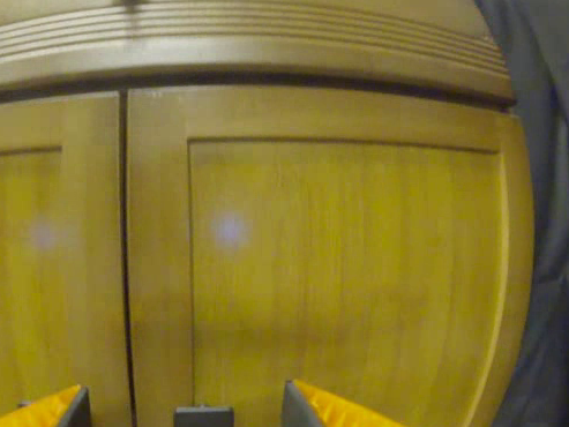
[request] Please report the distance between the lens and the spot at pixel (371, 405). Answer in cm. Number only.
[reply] 21.4
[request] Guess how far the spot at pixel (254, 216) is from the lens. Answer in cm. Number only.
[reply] 19.5
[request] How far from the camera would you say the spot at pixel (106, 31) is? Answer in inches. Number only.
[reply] 7.0
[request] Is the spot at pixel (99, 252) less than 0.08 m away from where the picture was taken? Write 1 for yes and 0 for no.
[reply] 0
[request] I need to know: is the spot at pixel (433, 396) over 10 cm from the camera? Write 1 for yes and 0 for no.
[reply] 1
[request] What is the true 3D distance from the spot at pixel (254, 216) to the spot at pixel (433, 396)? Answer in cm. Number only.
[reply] 19.8
